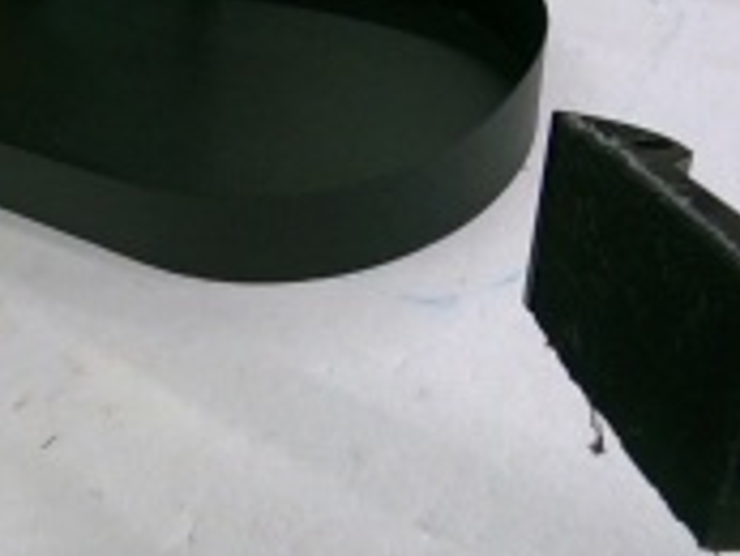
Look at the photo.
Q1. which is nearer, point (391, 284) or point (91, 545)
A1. point (91, 545)

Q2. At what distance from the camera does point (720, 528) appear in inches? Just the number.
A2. 3.6

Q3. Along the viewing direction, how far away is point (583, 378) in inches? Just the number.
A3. 4.5

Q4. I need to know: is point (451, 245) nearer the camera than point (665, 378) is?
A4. No

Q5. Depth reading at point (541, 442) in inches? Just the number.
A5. 8.2

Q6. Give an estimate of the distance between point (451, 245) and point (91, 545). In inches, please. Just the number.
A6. 4.6

